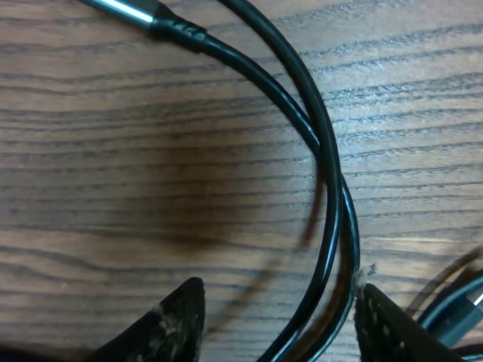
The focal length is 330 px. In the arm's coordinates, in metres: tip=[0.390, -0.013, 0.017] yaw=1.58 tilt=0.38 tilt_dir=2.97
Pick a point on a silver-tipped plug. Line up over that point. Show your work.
Silver-tipped plug: at (140, 14)
Going straight down, the gripper lands at: (278, 268)
Error right in the picture: about -0.044 m
Error up in the picture: about 0.085 m
Picture right, in the arm's axes = (cos(yaw), sin(yaw)) = (cos(1.58), sin(1.58)) = (-0.009, 1.000)
Picture up, in the arm's axes = (-sin(yaw), cos(yaw)) = (-1.000, -0.009)
Move = error right * picture right + error up * picture up = -0.044 * (-0.009, 1.000) + 0.085 * (-1.000, -0.009) = (-0.085, -0.045) m
New position = tip + move = (0.390, -0.013) + (-0.085, -0.045) = (0.305, -0.058) m
Length of the move = sqrt((-0.085)^2 + (-0.045)^2) = 0.096 m
Lined up already (within 0.02 m)? 0.096 >= 0.02, so no
